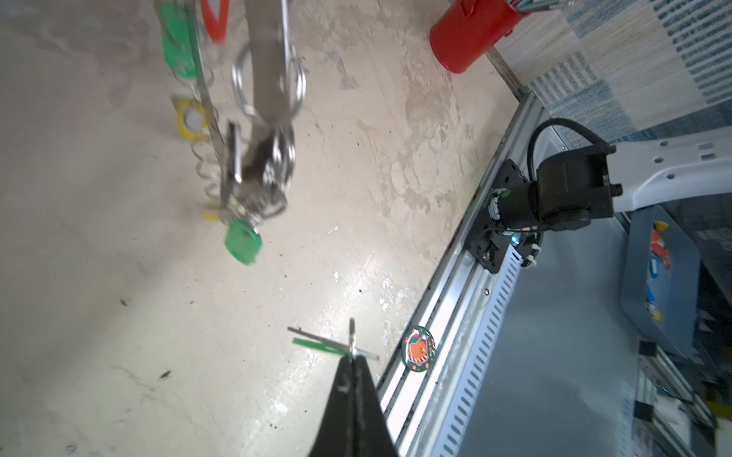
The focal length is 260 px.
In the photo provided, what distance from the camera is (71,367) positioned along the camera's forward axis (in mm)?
190

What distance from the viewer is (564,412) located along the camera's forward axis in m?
0.41

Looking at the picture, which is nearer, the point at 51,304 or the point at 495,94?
the point at 51,304

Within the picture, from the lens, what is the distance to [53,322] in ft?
0.62

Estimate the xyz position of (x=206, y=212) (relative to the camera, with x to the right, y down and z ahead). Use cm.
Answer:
(-13.8, -0.7, 24.6)

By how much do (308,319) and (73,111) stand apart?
27.0 cm

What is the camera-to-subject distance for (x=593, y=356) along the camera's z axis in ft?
1.54

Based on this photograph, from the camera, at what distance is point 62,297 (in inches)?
7.66

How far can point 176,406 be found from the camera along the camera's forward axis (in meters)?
0.21

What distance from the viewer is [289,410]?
0.806 feet

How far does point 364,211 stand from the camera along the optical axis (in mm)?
322

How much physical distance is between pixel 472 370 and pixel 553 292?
232mm

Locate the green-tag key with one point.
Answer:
[317,343]

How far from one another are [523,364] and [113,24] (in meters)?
0.64

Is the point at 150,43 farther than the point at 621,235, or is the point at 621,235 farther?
the point at 621,235

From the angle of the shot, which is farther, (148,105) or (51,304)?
(148,105)

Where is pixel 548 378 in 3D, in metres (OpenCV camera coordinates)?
(0.315, 0.236, 0.408)

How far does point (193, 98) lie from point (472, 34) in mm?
396
